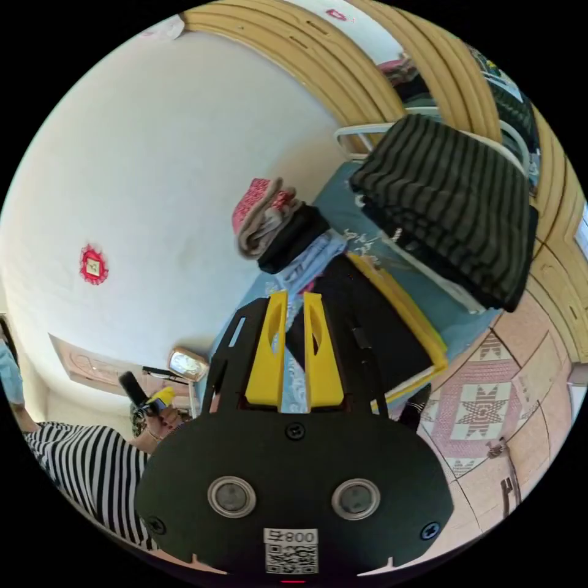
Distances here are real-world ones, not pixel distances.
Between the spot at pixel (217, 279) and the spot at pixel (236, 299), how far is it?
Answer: The distance separating the spot at pixel (236, 299) and the spot at pixel (217, 279) is roughly 200 mm.
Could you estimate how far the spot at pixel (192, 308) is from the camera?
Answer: The distance between the lens and the spot at pixel (192, 308) is 982 mm.
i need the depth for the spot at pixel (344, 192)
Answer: The spot at pixel (344, 192) lies at roughly 705 mm from the camera.
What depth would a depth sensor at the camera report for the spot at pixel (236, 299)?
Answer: Relative to the camera, the spot at pixel (236, 299) sits at a depth of 1085 mm.
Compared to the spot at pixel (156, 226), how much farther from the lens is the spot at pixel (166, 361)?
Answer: From the viewpoint, the spot at pixel (166, 361) is farther than the spot at pixel (156, 226) by approximately 569 mm.
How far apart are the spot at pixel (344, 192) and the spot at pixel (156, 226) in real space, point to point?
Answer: Measured in 3D, the distance from the spot at pixel (344, 192) to the spot at pixel (156, 226) is 908 mm.
